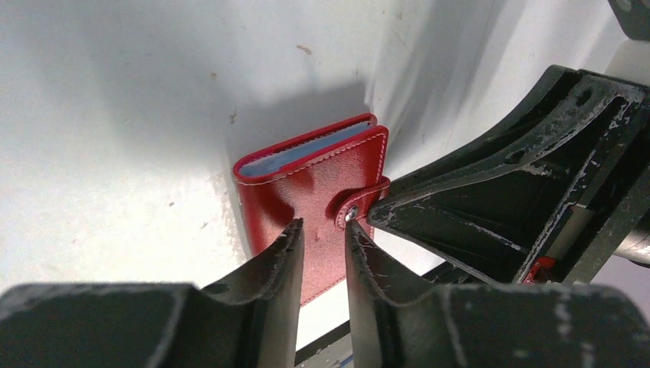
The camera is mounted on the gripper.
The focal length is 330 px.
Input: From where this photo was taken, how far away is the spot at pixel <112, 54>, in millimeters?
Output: Around 92 millimeters.
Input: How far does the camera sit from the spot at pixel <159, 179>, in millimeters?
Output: Around 121 millimeters.
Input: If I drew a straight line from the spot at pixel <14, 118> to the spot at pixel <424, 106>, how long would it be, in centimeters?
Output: Around 17.6 centimeters.
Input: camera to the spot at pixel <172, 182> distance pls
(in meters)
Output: Around 0.124 meters.
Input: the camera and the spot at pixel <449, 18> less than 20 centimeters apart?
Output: Yes.
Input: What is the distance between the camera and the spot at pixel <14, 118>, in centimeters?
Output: Around 8.7 centimeters.
